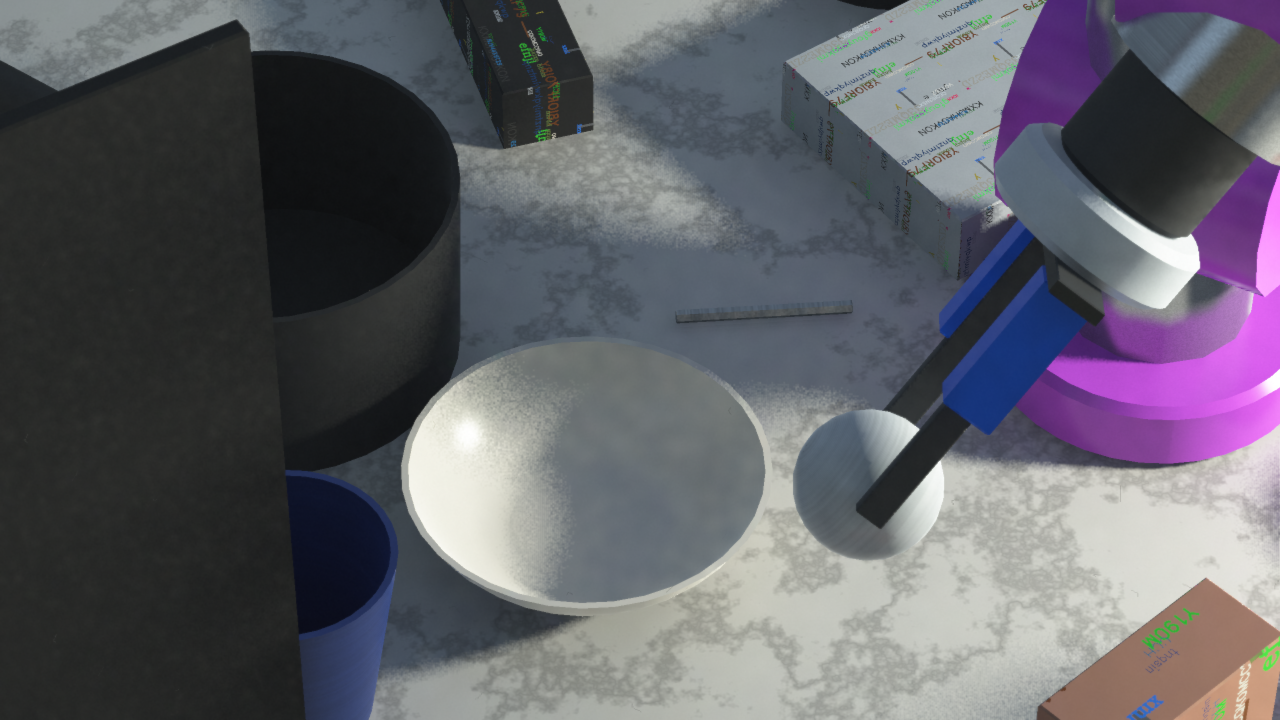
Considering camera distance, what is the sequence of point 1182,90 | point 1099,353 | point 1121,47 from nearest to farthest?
point 1182,90 → point 1121,47 → point 1099,353

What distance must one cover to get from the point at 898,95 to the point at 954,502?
8.67 inches

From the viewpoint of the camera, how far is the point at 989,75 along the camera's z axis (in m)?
1.992

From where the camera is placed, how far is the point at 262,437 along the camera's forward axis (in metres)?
1.476

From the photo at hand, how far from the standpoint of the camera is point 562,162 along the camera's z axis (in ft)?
6.580

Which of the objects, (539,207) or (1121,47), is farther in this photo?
(539,207)

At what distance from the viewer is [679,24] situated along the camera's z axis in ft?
6.801

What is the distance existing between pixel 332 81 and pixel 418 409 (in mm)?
153

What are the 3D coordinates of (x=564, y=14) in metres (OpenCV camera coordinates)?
(-0.035, -0.161, 2.026)

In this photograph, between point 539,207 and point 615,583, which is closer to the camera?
point 615,583

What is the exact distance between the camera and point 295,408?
1838mm

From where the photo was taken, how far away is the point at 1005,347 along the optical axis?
151.6 centimetres

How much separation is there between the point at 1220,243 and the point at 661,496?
26.2cm

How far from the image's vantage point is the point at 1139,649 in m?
1.572

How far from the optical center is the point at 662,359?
1.865 meters

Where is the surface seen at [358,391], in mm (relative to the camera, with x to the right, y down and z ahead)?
(-119, 13, 1845)

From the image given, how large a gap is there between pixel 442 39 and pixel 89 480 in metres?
0.659
